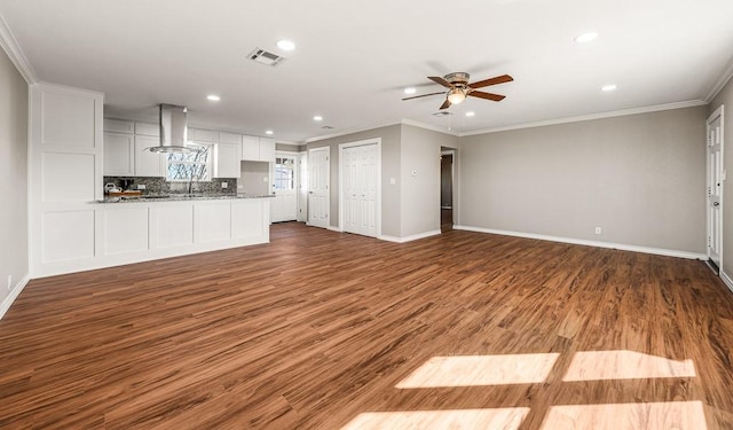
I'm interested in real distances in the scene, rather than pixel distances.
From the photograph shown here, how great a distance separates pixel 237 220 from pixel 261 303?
3159 millimetres

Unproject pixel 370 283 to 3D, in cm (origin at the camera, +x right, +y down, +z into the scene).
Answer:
(5, 80, 368)

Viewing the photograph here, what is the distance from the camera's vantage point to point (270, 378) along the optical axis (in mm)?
1867

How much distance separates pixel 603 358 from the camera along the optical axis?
6.89ft

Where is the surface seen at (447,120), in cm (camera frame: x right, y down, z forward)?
(163, -189, 638)

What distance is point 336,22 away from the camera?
2.57 meters

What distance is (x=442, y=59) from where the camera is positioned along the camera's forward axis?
3295 mm

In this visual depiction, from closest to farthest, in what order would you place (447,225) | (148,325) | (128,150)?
(148,325), (128,150), (447,225)

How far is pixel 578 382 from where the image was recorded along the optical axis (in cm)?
184

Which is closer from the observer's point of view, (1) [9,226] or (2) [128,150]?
(1) [9,226]

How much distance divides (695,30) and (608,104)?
103 inches

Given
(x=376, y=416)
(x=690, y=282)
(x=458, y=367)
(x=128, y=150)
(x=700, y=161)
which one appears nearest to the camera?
(x=376, y=416)

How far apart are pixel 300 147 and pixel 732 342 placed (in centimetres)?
902

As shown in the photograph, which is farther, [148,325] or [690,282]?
[690,282]

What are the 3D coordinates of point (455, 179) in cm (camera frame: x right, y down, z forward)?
(222, -89, 792)

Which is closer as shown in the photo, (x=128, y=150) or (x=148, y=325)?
(x=148, y=325)

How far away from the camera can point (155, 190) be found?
6812mm

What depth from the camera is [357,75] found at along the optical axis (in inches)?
147

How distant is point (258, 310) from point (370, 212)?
4.28 meters

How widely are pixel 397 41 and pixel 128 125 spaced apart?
576 cm

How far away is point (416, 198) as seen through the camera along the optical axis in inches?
263

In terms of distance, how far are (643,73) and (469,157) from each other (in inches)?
158

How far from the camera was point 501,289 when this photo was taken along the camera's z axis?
3.48 metres
